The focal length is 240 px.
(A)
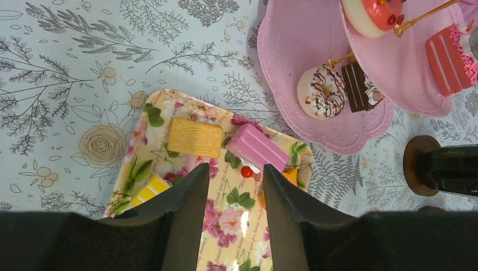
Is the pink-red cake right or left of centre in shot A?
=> right
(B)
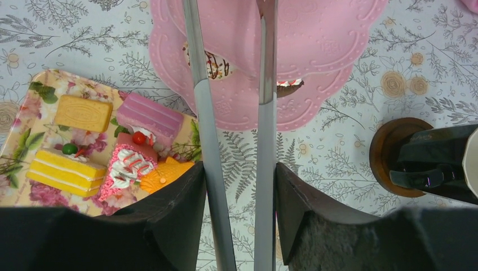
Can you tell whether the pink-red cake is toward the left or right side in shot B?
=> left
